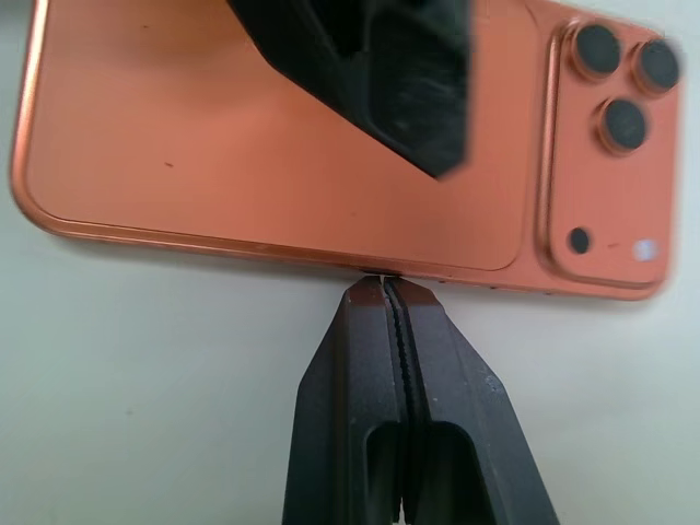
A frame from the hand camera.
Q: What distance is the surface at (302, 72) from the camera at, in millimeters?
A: About 66 millimeters from the camera.
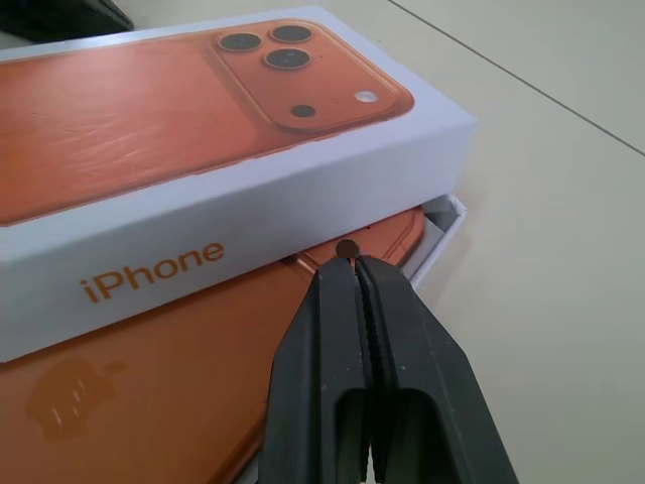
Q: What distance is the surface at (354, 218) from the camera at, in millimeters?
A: About 117 millimeters from the camera.
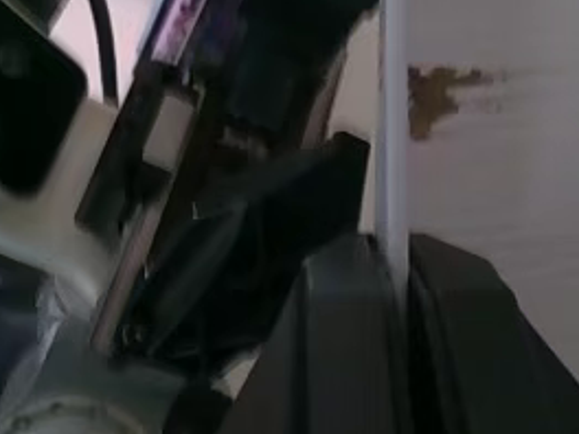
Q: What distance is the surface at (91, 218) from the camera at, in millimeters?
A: About 200 millimeters from the camera.
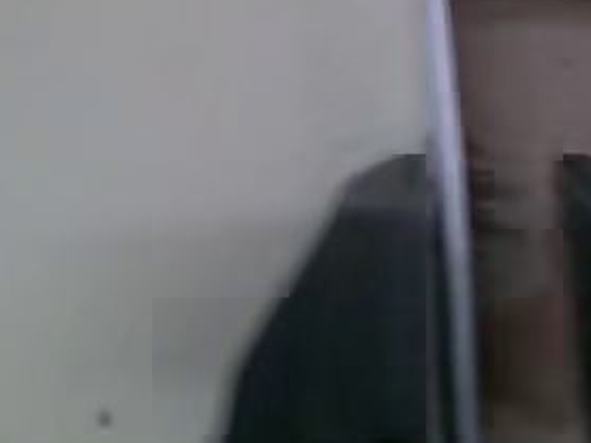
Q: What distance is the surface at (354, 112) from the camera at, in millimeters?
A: About 105 millimeters from the camera.
